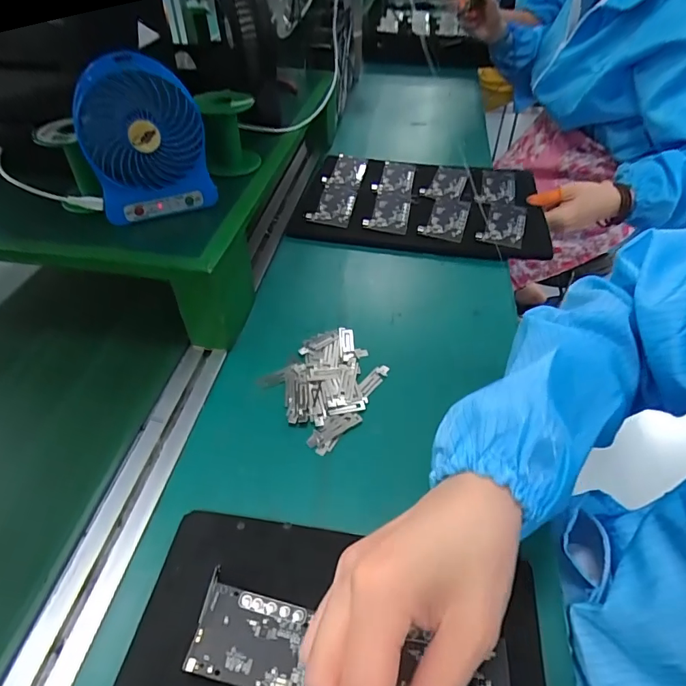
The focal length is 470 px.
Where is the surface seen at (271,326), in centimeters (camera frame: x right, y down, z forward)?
(-8.5, -2.0, 55.2)

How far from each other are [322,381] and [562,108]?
68.3 cm

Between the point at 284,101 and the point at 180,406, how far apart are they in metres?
0.485

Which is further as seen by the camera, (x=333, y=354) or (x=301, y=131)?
(x=301, y=131)

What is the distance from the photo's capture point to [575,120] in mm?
785

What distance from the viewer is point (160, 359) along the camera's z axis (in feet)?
1.666

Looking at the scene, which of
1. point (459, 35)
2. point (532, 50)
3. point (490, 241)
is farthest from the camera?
point (459, 35)

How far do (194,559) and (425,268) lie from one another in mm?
419

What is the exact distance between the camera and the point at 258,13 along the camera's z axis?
53.9 centimetres

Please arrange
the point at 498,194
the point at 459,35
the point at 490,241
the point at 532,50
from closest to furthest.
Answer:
the point at 490,241, the point at 498,194, the point at 532,50, the point at 459,35

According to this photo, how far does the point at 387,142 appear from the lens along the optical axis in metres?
1.002

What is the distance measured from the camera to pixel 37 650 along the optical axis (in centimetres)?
29.6

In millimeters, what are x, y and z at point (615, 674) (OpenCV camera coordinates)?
(164, 200, 281)

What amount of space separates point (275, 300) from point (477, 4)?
65.7 centimetres

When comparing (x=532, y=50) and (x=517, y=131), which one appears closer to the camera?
(x=532, y=50)

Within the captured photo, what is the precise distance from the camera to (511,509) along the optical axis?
0.752 feet

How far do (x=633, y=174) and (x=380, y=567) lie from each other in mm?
665

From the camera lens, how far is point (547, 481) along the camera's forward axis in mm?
241

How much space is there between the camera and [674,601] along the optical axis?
0.844 ft

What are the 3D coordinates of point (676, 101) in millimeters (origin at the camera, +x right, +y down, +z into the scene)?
(456, -331, 637)

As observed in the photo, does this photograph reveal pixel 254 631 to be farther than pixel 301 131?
No

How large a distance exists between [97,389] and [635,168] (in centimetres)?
73.9

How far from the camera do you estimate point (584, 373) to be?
0.886 feet
